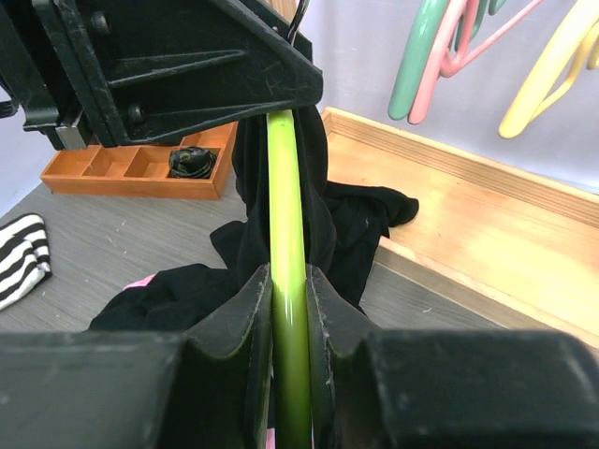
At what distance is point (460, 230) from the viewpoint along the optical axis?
1.865ft

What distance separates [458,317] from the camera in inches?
19.47

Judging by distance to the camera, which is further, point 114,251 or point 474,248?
point 114,251

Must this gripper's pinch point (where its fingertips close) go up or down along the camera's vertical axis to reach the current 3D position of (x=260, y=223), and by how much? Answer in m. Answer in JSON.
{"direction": "up", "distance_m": 0.021}

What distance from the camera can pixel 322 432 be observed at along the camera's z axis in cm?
7.4

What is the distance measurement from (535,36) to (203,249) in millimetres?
573

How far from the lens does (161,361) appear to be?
1.34 inches

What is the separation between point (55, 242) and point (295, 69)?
66.5 centimetres

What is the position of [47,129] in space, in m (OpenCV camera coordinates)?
(-0.082, -0.033, 0.121)

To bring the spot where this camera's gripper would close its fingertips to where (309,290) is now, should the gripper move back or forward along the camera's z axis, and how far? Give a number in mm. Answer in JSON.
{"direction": "back", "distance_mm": 36}

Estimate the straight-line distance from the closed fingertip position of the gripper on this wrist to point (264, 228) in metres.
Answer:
0.039

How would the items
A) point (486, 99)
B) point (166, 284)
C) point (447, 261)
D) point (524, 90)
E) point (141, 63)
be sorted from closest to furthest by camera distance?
point (141, 63) < point (524, 90) < point (166, 284) < point (447, 261) < point (486, 99)

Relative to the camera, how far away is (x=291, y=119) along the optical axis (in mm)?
158

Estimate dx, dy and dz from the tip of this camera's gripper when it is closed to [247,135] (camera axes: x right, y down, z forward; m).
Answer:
(-0.022, -0.067, 0.042)

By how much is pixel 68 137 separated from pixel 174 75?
0.141 ft

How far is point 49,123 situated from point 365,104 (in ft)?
2.161

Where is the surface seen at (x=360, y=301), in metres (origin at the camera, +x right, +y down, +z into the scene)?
(0.094, 0.104, 0.523)

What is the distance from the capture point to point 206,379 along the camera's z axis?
0.154ft

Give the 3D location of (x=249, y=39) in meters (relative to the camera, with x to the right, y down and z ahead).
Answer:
(-0.016, -0.068, 0.132)

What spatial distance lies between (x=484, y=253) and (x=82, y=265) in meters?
0.641

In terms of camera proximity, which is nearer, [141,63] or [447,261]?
[141,63]

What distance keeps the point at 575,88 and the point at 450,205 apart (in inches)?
9.12

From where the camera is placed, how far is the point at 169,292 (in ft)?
1.247

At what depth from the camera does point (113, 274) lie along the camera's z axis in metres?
0.595

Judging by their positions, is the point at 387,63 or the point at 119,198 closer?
the point at 387,63

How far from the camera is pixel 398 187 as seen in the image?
631 mm

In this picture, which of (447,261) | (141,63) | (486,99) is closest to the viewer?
(141,63)
